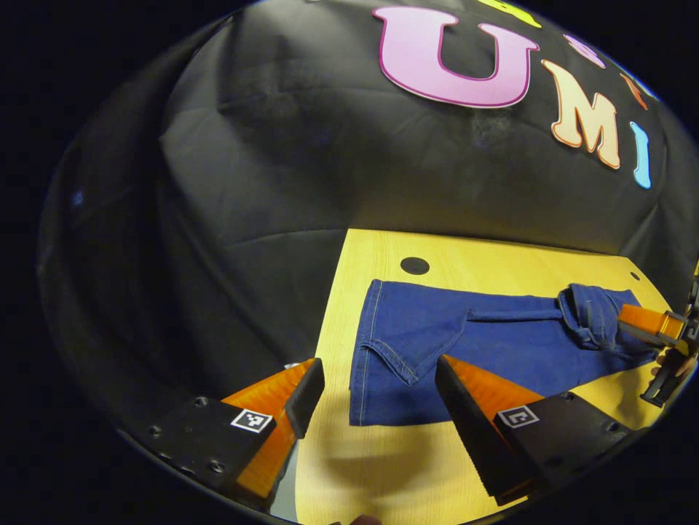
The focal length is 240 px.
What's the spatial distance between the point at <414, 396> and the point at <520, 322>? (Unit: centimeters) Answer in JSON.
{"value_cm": 21.5}
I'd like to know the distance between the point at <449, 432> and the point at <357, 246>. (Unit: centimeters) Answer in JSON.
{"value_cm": 40.2}
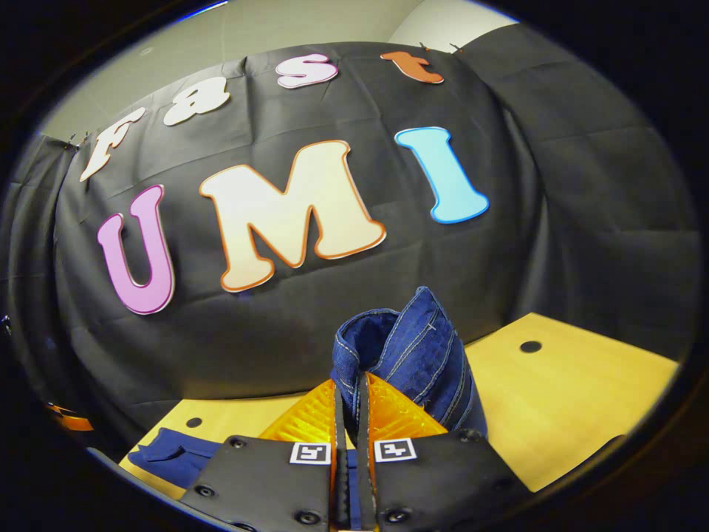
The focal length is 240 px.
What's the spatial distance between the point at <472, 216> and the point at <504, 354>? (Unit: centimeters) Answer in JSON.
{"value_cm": 40.0}
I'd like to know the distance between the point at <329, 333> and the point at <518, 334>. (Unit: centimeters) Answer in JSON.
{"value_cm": 47.2}
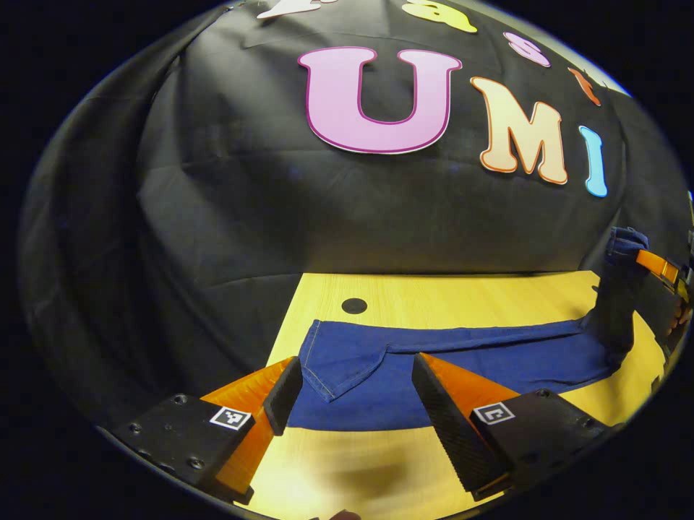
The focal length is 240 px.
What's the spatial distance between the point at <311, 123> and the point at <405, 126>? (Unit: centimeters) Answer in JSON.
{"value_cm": 18.6}
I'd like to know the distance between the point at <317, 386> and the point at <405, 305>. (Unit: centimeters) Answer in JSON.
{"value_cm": 27.6}
